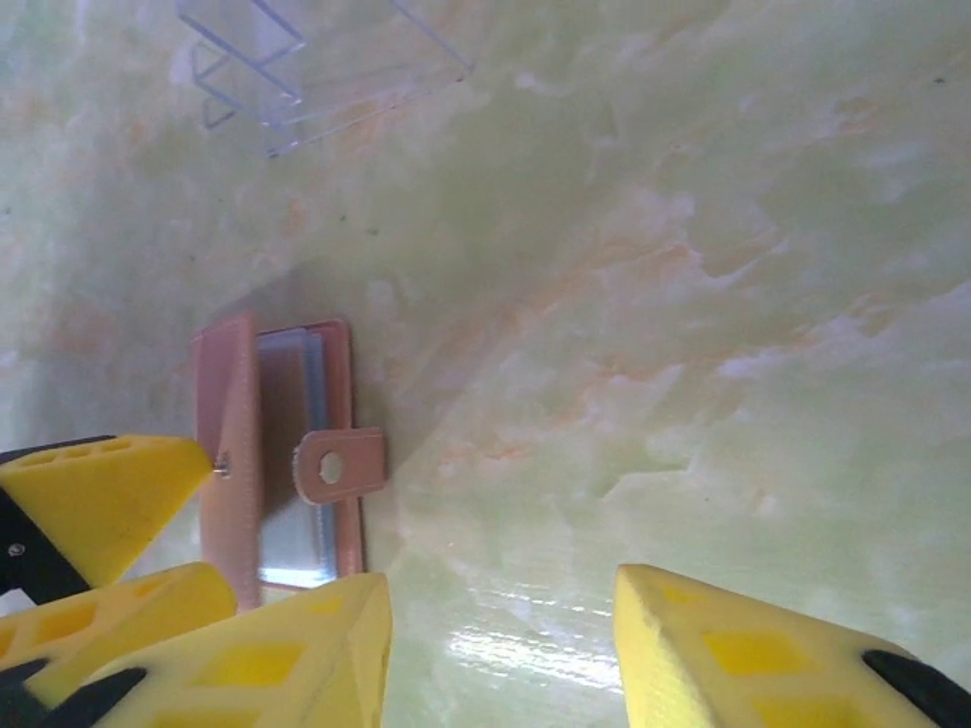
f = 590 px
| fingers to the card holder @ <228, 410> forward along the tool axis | 12.1 cm. |
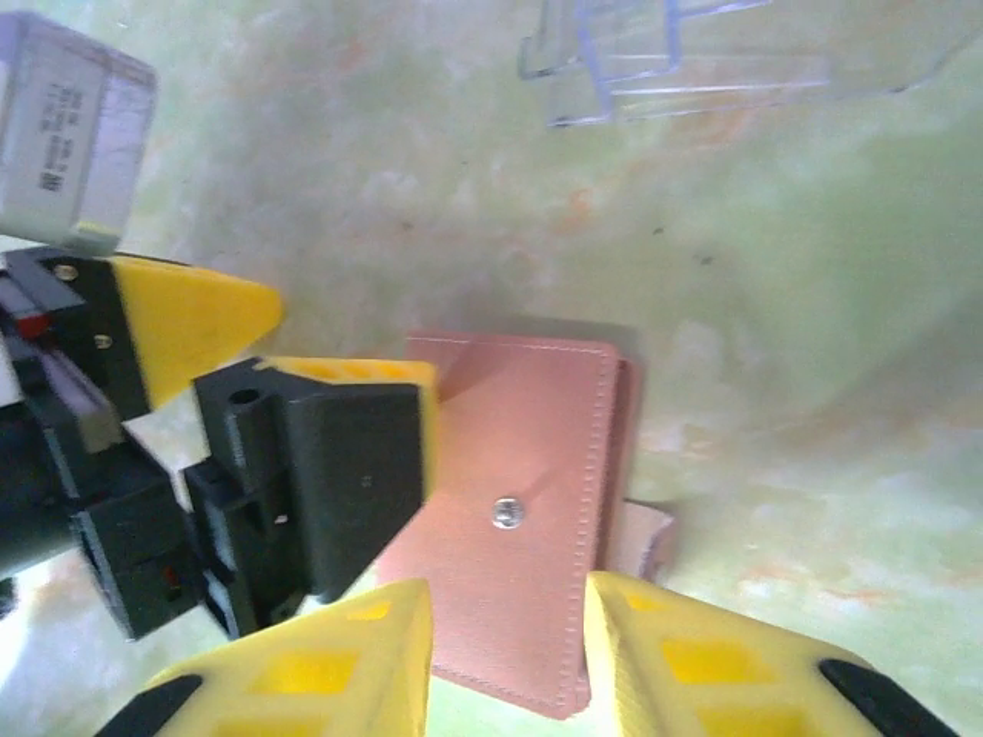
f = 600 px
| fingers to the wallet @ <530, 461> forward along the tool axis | 8.2 cm. |
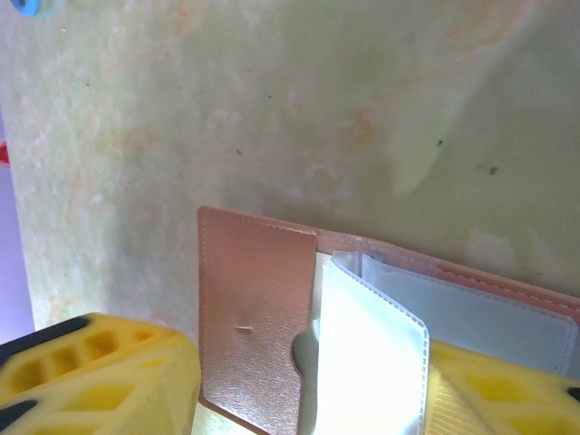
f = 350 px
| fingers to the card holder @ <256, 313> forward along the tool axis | 6.1 cm. |
